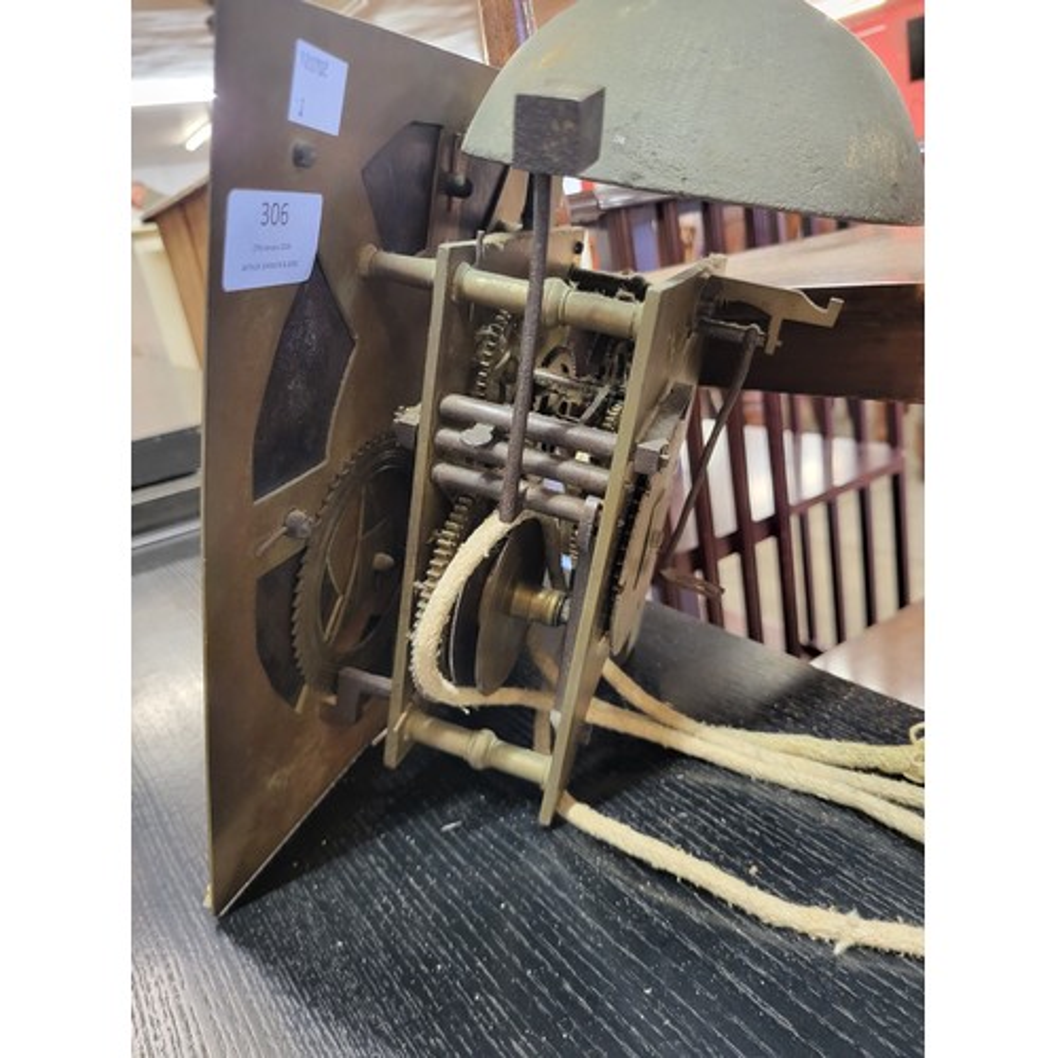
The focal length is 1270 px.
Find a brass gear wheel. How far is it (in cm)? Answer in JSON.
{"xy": [354, 568], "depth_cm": 47.2}
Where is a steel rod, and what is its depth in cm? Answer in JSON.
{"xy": [525, 348], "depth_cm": 40.2}
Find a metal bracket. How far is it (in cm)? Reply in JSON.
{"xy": [777, 305], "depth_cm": 46.9}
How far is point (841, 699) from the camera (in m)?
0.53
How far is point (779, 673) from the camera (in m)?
0.55
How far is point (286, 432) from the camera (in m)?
0.43
